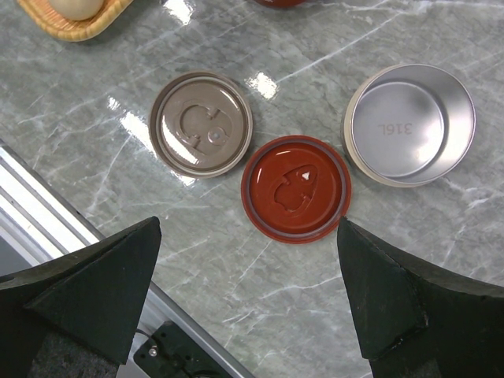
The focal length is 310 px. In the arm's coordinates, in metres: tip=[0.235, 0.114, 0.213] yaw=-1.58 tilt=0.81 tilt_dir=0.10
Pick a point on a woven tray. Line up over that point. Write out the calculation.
Woven tray: pixel (65, 29)
Going straight down, the gripper lands at: (274, 191)
Offset right in the image: about -0.232 m
Offset up in the image: about 0.179 m
Image right, in the arm's axes = (cos(yaw), sin(yaw)) = (cos(-1.58), sin(-1.58)) = (-0.009, -1.000)
Image up, in the arm's axes = (-sin(yaw), cos(yaw)) = (1.000, -0.009)
Move = offset right * image right + offset up * image up = -0.232 * (-0.009, -1.000) + 0.179 * (1.000, -0.009) = (0.181, 0.230) m
Goal = tip + move = (0.235, 0.114) + (0.181, 0.230) = (0.416, 0.344) m
Distance to move = sqrt(0.181^2 + 0.230^2) = 0.293 m
Already lined up (within 0.02 m)? 0.293 >= 0.02, so no
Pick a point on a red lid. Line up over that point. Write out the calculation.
Red lid: pixel (296, 187)
Going straight down, the gripper lands at: (274, 191)
Offset right in the image: about 0.024 m
Offset up in the image: about 0.005 m
Image right, in the arm's axes = (cos(yaw), sin(yaw)) = (cos(-1.58), sin(-1.58)) = (-0.009, -1.000)
Image up, in the arm's axes = (-sin(yaw), cos(yaw)) = (1.000, -0.009)
Move = offset right * image right + offset up * image up = 0.024 * (-0.009, -1.000) + 0.005 * (1.000, -0.009) = (0.005, -0.024) m
Goal = tip + move = (0.235, 0.114) + (0.005, -0.024) = (0.240, 0.090) m
Distance to move = sqrt(0.005^2 + (-0.024)^2) = 0.025 m
Already lined up (within 0.02 m)? 0.025 >= 0.02, so no
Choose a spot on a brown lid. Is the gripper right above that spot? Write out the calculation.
Brown lid: pixel (200, 122)
Going straight down, the gripper lands at: (274, 191)
Offset right in the image: about -0.085 m
Offset up in the image: about 0.077 m
Image right, in the arm's axes = (cos(yaw), sin(yaw)) = (cos(-1.58), sin(-1.58)) = (-0.009, -1.000)
Image up, in the arm's axes = (-sin(yaw), cos(yaw)) = (1.000, -0.009)
Move = offset right * image right + offset up * image up = -0.085 * (-0.009, -1.000) + 0.077 * (1.000, -0.009) = (0.078, 0.084) m
Goal = tip + move = (0.235, 0.114) + (0.078, 0.084) = (0.313, 0.198) m
Distance to move = sqrt(0.078^2 + 0.084^2) = 0.115 m
Lined up (within 0.02 m)? 0.115 >= 0.02, so no
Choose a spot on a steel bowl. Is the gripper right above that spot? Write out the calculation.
Steel bowl: pixel (408, 130)
Going straight down, the gripper lands at: (274, 191)
Offset right in the image: about 0.140 m
Offset up in the image: about 0.066 m
Image right, in the arm's axes = (cos(yaw), sin(yaw)) = (cos(-1.58), sin(-1.58)) = (-0.009, -1.000)
Image up, in the arm's axes = (-sin(yaw), cos(yaw)) = (1.000, -0.009)
Move = offset right * image right + offset up * image up = 0.140 * (-0.009, -1.000) + 0.066 * (1.000, -0.009) = (0.065, -0.141) m
Goal = tip + move = (0.235, 0.114) + (0.065, -0.141) = (0.300, -0.027) m
Distance to move = sqrt(0.065^2 + (-0.141)^2) = 0.155 m
Lined up (within 0.02 m)? 0.155 >= 0.02, so no
